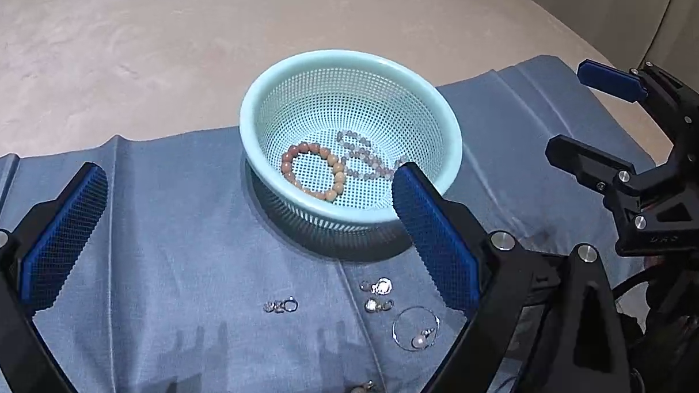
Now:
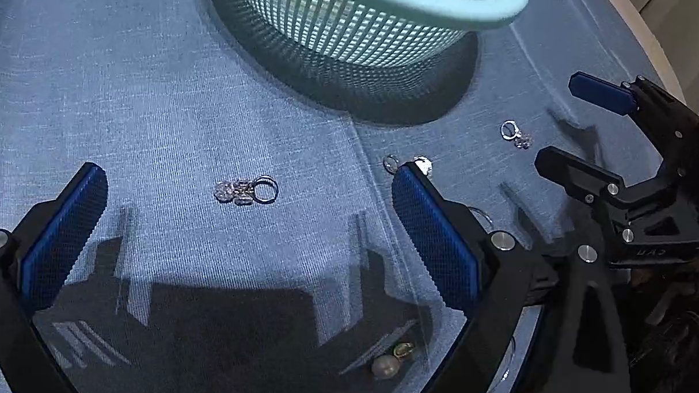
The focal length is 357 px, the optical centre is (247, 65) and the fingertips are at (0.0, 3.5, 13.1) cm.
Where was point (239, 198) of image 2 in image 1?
[277, 309]
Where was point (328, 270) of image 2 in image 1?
[326, 344]
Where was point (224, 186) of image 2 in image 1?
[268, 304]
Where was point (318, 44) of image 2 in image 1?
[318, 224]
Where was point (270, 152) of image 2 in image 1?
[293, 285]
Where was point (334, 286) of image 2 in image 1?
[329, 353]
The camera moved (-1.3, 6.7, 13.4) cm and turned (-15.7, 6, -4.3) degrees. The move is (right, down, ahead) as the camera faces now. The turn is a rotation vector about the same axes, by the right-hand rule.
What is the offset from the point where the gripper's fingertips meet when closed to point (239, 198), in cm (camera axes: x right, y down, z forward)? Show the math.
Match in image 1: (277, 309)
Lens distortion: too large to triangulate
Estimated depth ≈ 14.6 cm
Right of the camera ≈ -0.3 cm
Down from the camera ≈ 5.8 cm
Offset = (right, down, depth) - fingertips = (-0.3, 5.8, 14.6) - (0.0, 3.5, 13.1) = (-0.3, 2.3, 1.5) cm
Between the fingers? no
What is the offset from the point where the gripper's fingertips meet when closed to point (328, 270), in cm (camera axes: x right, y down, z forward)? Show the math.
Match in image 1: (326, 344)
Lens distortion: too large to triangulate
Estimated depth ≈ 13.0 cm
Right of the camera ≈ 3.4 cm
Down from the camera ≈ 8.7 cm
Offset = (right, down, depth) - fingertips = (3.4, 8.7, 13.0) - (0.0, 3.5, 13.1) = (3.4, 5.2, -0.1) cm
Between the fingers? no
